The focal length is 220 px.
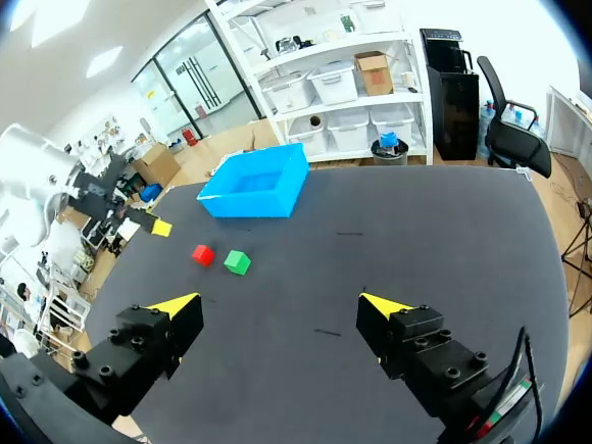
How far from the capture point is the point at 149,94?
10.966ft

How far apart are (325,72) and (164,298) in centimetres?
135.8

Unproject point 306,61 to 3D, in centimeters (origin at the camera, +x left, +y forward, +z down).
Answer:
(-10.1, 143.7, -133.6)

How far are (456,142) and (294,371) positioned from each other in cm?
174.4

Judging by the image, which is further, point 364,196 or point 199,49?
point 199,49

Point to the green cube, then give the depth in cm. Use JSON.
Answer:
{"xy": [237, 262], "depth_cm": 34.8}

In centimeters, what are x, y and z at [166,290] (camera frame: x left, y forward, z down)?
(28.4, 39.9, 15.2)

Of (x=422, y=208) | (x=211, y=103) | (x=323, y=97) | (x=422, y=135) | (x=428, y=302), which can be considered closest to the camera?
(x=428, y=302)

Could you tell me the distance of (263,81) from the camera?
1.44 m

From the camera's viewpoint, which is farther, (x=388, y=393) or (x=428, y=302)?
(x=428, y=302)

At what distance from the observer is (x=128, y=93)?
124.92 inches

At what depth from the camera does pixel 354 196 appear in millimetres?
395

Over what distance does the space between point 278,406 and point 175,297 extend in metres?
0.30

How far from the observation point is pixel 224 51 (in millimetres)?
2531

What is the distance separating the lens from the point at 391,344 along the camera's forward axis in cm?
7.1

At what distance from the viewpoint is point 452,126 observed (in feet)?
3.72

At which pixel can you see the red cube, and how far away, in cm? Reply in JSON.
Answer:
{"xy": [201, 253], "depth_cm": 39.8}

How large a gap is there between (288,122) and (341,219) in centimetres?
156.9

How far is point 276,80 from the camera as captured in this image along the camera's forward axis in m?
1.34

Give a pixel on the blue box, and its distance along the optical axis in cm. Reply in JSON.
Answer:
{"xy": [251, 202], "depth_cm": 41.4}
